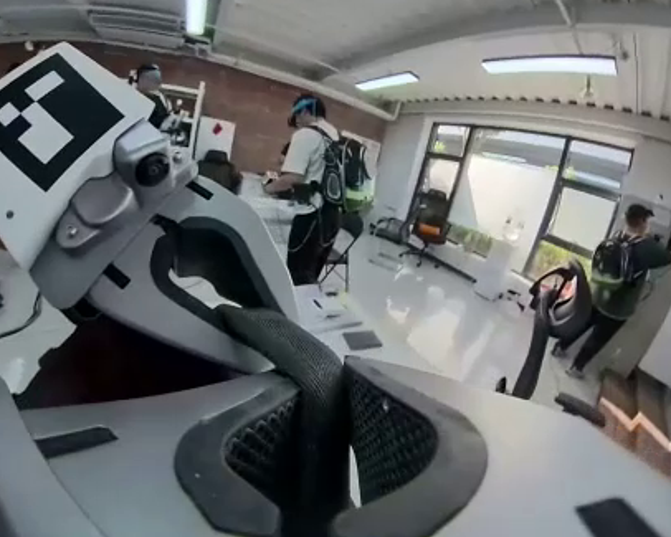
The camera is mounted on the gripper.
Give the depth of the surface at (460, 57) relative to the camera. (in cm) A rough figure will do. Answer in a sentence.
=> The camera is separated from the surface at (460, 57) by 214 cm.
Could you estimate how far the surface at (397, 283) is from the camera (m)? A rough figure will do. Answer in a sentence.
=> The surface at (397, 283) is at a depth of 3.15 m.
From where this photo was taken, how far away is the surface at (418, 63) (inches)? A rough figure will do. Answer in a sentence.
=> From where the picture was taken, the surface at (418, 63) is about 103 in away.
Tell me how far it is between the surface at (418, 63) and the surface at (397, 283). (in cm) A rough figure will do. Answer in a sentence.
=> The estimated distance from the surface at (397, 283) to the surface at (418, 63) is 300 cm.
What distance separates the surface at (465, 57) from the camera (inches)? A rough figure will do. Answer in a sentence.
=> The camera is separated from the surface at (465, 57) by 83 in.
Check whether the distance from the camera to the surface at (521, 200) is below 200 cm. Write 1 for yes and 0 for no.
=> 0
